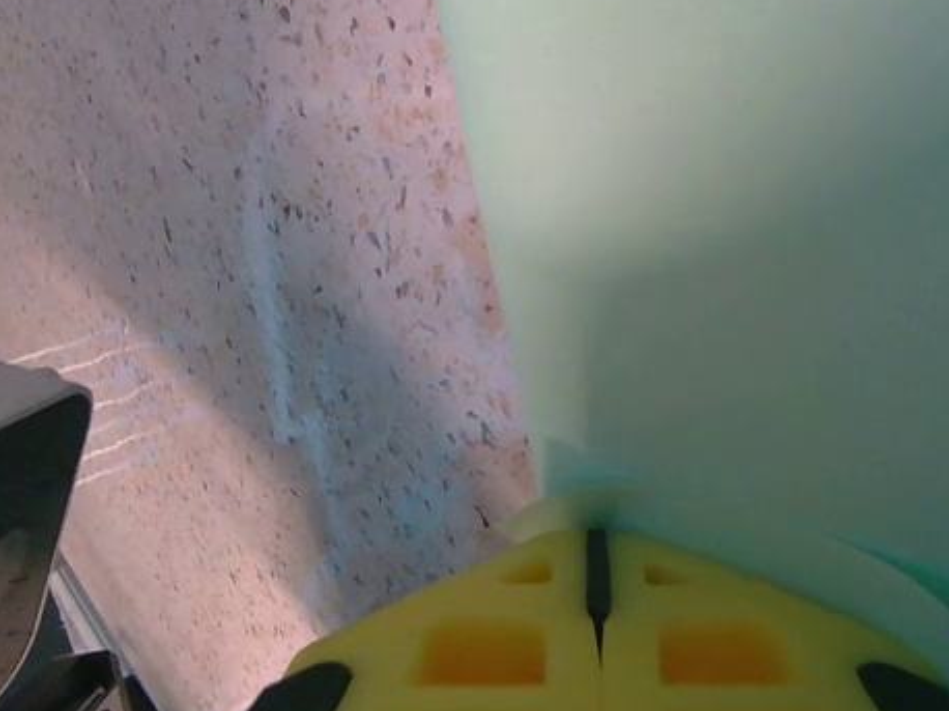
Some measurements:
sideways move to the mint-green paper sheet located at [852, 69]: Right by 1.7 cm
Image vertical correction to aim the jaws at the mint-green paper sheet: Up
